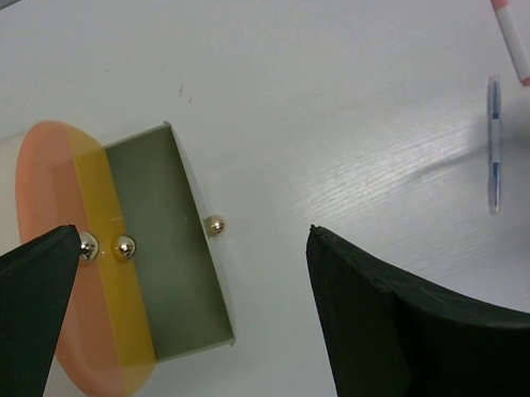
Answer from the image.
How far does the small chrome knob located at [90, 255] sit from the gripper fingertips?
Answer:
approx. 0.158m
Still short of the small silver knob located at [214, 223] after the jaws advance 0.08m straight ahead?
Answer:
yes
Is the target, the small silver knob located at [214, 223], left or right of where the fingers are?
Answer:
right
